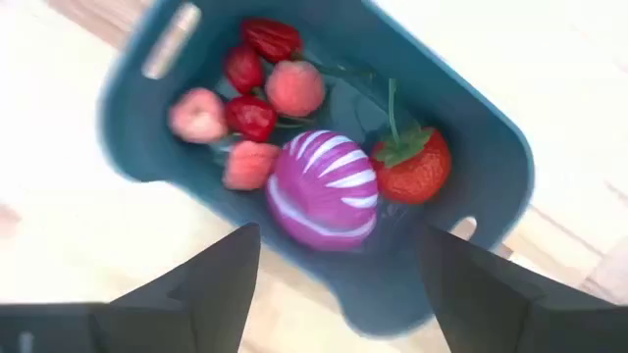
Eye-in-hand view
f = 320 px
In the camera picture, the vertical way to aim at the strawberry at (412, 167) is up.
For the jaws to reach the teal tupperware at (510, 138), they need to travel 6.3 centimetres to the right, 2.8 centimetres up and 2.0 centimetres forward.
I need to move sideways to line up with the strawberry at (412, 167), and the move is 3.4 centimetres to the right.
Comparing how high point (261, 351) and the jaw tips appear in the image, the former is lower.
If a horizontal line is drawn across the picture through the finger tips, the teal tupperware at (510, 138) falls above it.
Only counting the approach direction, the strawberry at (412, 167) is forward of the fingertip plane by 3.9 centimetres.
